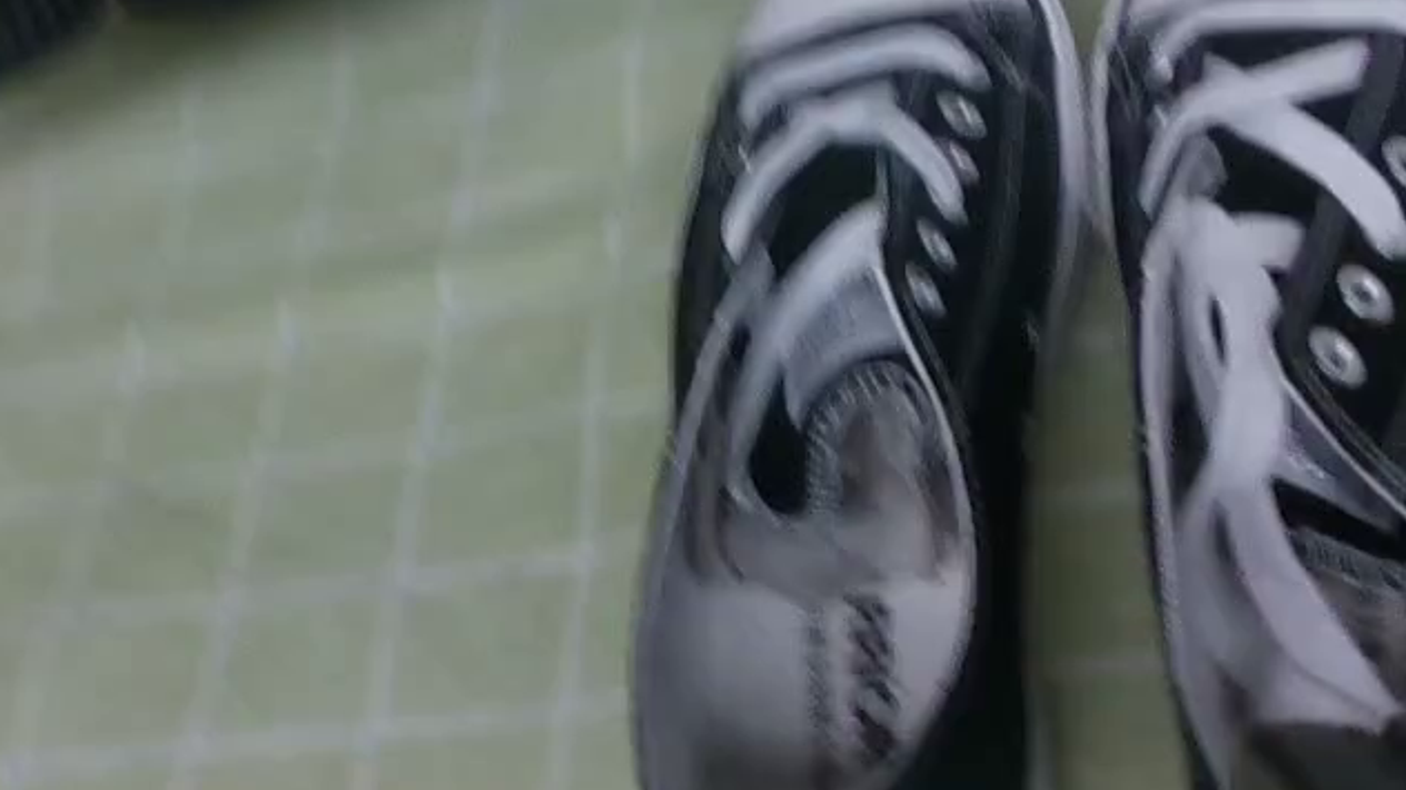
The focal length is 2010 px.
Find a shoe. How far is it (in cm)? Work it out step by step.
Pixel: (835, 690)
Endpoints: (667, 464), (1025, 479)
Span in pixels = sqrt((1025 - 667)**2 + (479 - 464)**2) = 358 px
Physical span ~ 6.5 cm
Depth = focal length * physical span / span in pixels = 2010 * 6.5 / 358 = 36.5 cm
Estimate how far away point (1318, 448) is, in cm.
33.5
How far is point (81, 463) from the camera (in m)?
0.550
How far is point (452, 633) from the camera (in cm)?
46.5
